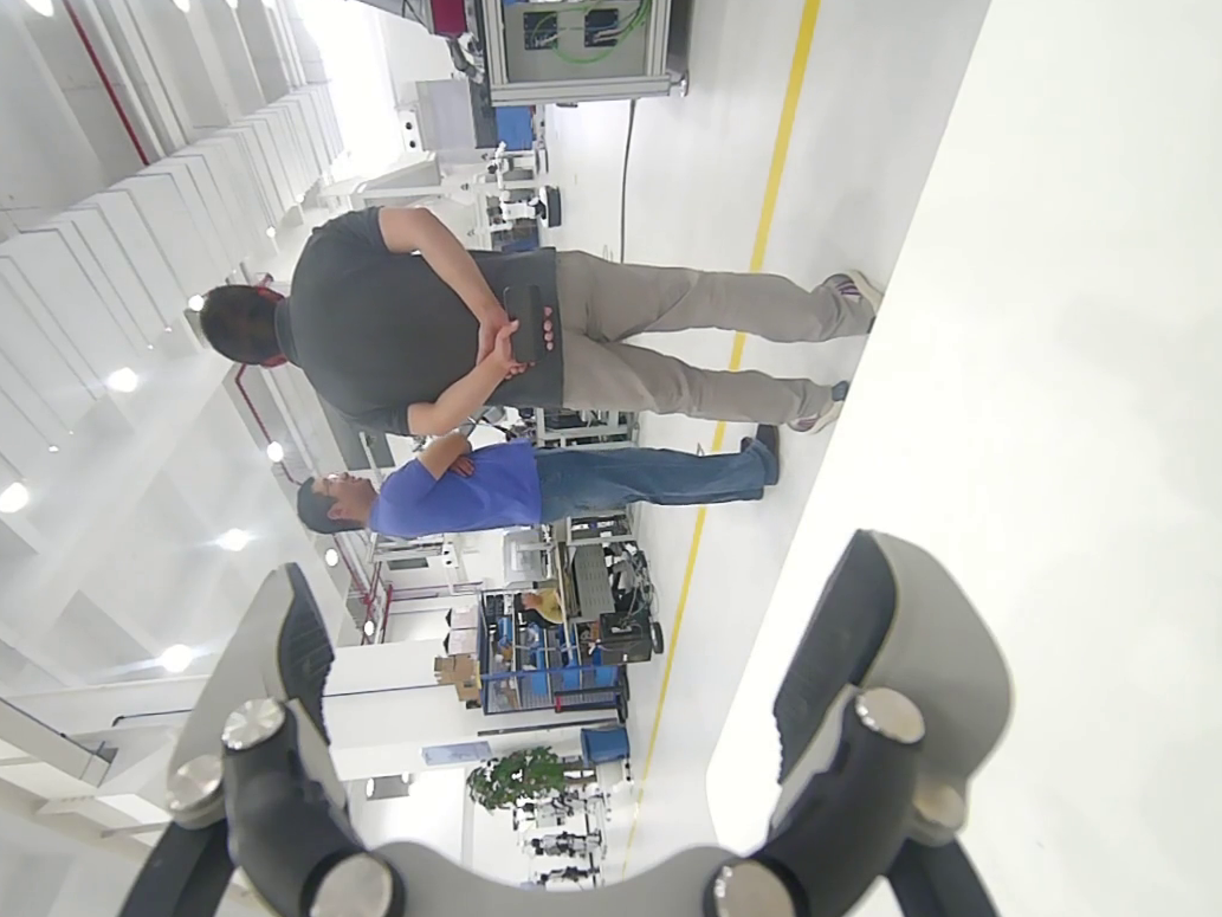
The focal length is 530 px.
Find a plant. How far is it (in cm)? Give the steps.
Location: (531, 772)
Endpoints: (469, 793), (563, 762)
Apparent size = sqrt((563 - 469)^2 + (793 - 762)^2) = 99 px
Actual size ≈ 113.6 cm
Distance from the camera = focal length * actual size / apparent size = 530 * 113.6 / 99 = 608.2 cm
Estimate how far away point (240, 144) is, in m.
3.627
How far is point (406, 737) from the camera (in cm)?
570.8
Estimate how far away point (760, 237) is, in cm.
187.8
